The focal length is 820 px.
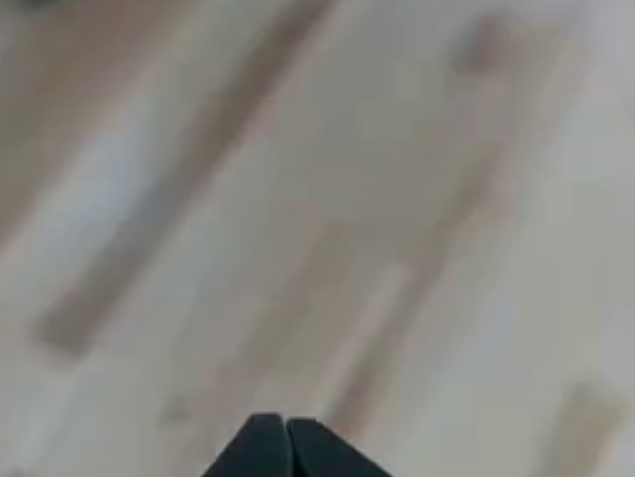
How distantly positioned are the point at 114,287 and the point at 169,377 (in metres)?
0.038

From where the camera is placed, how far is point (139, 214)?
0.289 m

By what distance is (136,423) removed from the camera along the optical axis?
0.273m

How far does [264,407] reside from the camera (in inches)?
11.77

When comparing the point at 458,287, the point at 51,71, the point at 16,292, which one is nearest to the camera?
the point at 16,292

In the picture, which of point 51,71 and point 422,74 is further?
point 422,74

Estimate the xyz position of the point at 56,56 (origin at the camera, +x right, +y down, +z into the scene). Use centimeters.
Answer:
(-9.3, -6.4, 28.4)

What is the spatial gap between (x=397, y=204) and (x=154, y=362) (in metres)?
0.125

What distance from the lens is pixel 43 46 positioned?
0.282 meters

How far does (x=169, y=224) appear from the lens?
294 millimetres

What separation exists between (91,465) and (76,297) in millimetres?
58

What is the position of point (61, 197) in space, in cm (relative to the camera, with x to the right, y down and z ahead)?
(-8.9, -1.5, 27.6)

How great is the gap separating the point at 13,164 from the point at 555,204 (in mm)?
241

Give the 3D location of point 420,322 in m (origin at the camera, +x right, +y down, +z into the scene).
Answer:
(0.041, 0.035, 0.341)

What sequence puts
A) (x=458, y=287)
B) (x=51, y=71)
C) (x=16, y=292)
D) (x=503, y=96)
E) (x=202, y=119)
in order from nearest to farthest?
(x=16, y=292) < (x=51, y=71) < (x=202, y=119) < (x=458, y=287) < (x=503, y=96)

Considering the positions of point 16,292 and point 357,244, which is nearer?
point 16,292

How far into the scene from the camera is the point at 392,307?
1.100 ft

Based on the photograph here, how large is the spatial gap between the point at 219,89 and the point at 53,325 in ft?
0.365

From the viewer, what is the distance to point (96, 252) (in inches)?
10.95

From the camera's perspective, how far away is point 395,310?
336 mm

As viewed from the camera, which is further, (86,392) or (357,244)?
(357,244)

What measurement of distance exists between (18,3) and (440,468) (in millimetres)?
239

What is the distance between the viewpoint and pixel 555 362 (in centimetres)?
37.2
